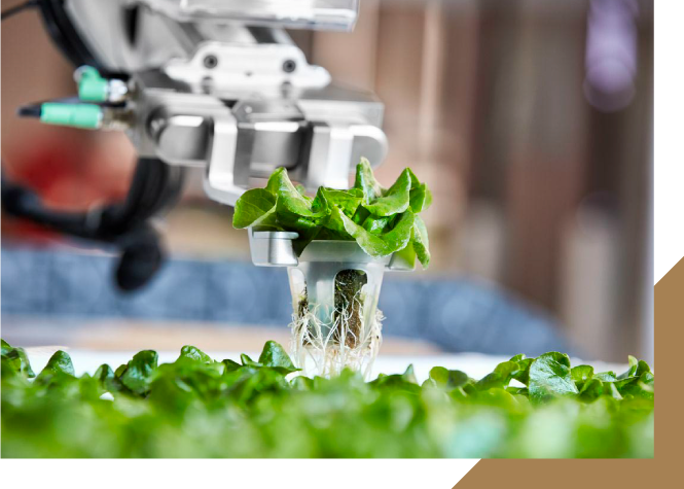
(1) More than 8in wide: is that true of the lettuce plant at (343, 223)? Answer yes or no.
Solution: no
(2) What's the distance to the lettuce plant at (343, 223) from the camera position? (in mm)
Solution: The depth is 550mm.
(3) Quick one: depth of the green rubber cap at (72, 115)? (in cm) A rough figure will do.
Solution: The camera is 71cm from the green rubber cap at (72, 115).
